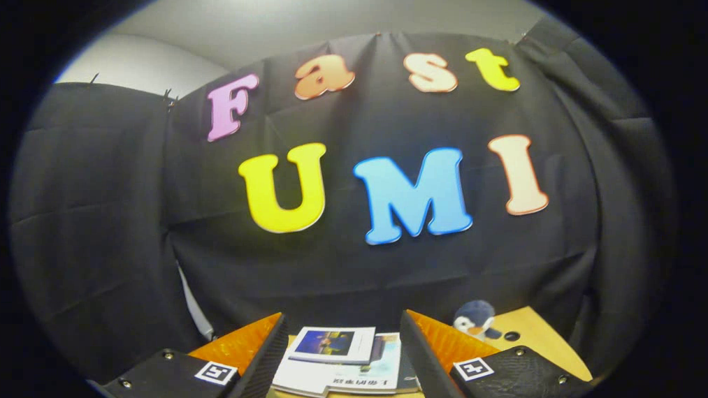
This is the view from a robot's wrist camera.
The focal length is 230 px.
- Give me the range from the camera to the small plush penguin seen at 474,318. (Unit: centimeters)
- Roughly 38cm from the viewpoint.
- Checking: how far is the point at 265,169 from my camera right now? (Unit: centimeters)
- Looks like 78cm.
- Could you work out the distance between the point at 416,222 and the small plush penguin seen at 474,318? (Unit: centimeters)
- The distance is about 37cm.
